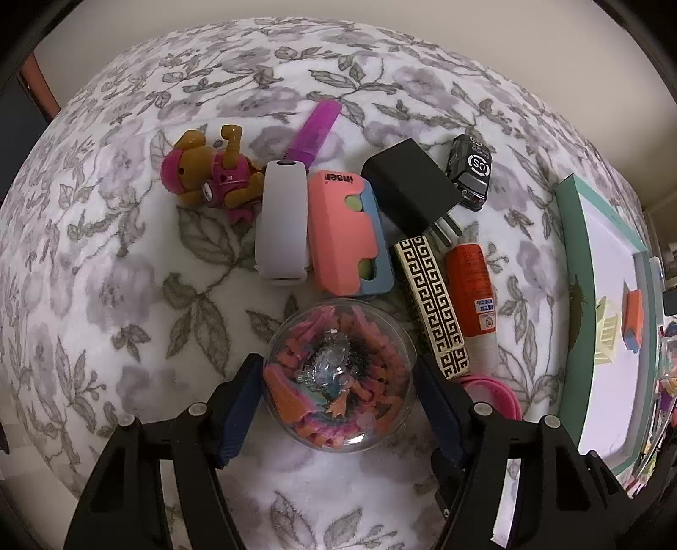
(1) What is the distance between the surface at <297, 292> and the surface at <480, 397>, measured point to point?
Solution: 12.4 centimetres
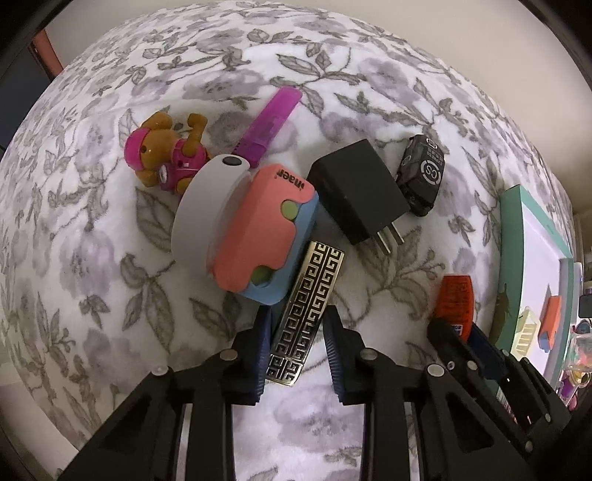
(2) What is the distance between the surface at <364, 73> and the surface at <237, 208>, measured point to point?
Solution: 19.8 centimetres
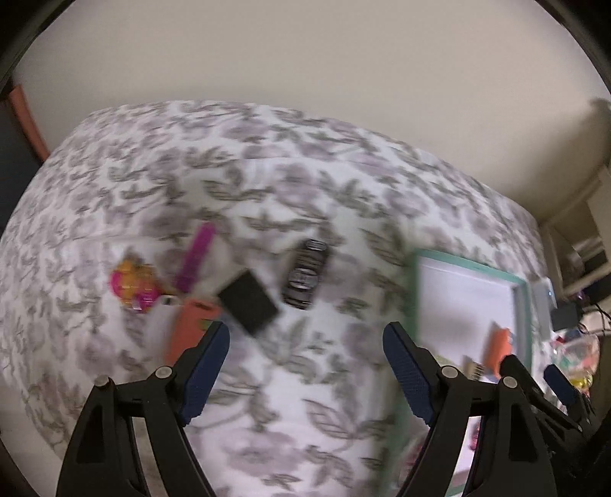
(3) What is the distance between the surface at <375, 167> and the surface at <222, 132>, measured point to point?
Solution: 24.5 centimetres
